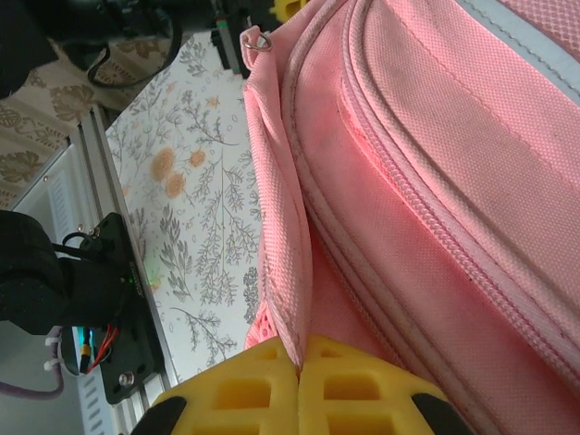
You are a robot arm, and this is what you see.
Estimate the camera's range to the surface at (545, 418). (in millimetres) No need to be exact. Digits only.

96

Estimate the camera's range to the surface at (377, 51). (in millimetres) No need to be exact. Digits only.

133

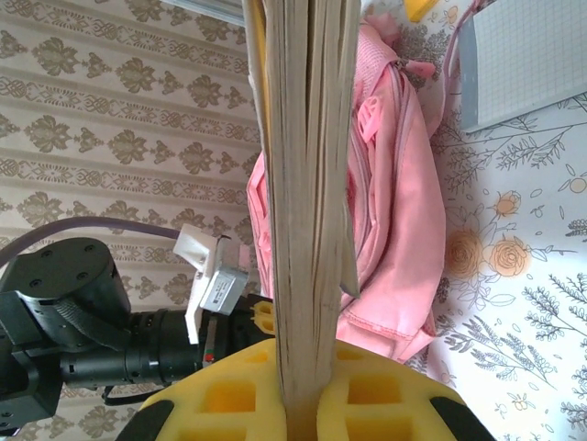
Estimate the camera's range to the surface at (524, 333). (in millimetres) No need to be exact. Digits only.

240

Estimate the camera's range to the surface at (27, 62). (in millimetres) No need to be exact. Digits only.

632

